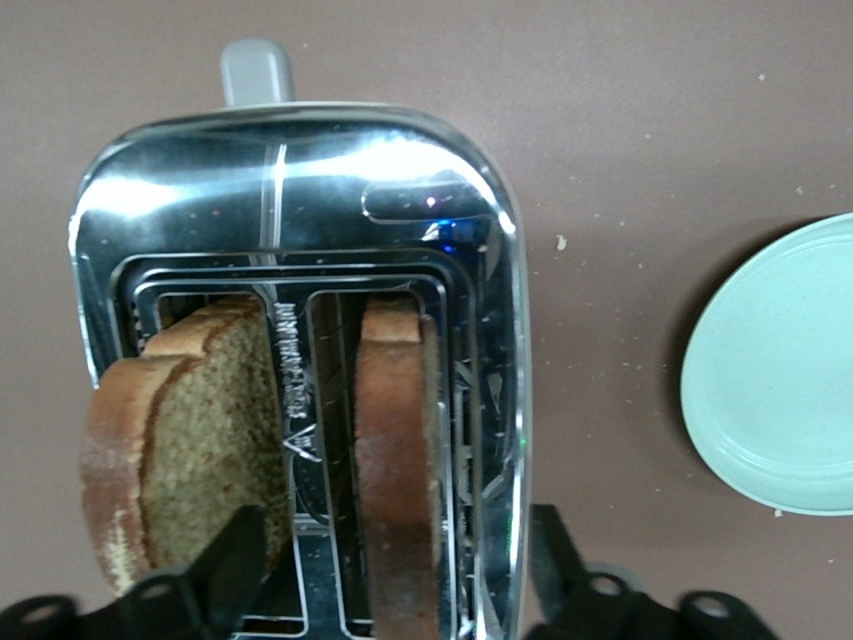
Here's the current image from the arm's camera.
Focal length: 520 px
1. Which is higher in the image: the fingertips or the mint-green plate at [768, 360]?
the mint-green plate at [768, 360]
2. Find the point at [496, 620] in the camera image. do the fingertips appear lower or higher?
higher
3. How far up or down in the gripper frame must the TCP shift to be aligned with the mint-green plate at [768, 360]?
up by 25 millimetres
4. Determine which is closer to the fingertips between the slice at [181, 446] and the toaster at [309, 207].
the slice
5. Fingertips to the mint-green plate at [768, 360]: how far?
286 millimetres
